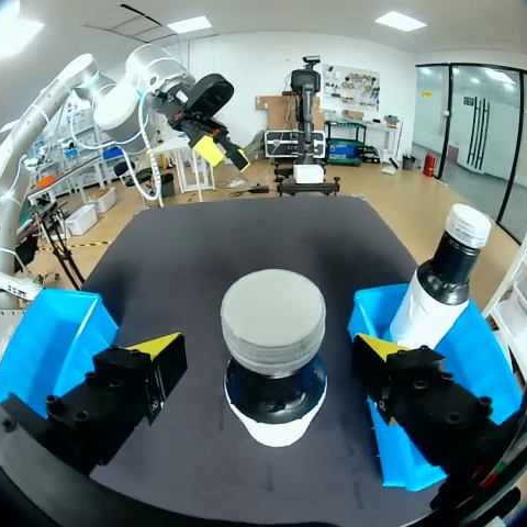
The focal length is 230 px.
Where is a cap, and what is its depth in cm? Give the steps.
Location: (273, 310)
Opposite edges: (222, 322), (324, 322)
Size in pixels = 324 - 222 = 102 px
Actual size ~ 3.6 cm
Depth = focal length * actual size / size in pixels = 230 * 3.6 / 102 = 8.1 cm
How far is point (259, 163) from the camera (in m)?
3.552
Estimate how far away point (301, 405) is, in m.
0.104
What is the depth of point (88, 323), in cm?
20.9
